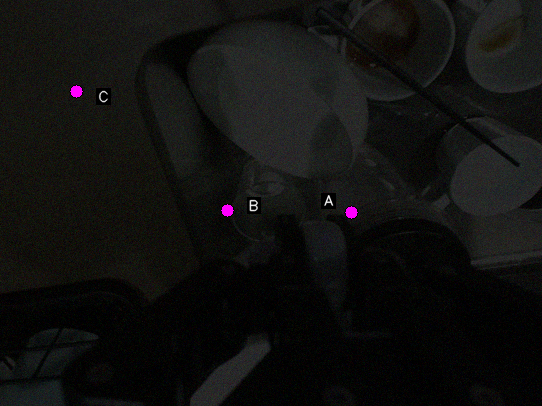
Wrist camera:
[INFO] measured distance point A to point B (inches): 7.2
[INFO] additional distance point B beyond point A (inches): 5.8
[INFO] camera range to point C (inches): 9.4
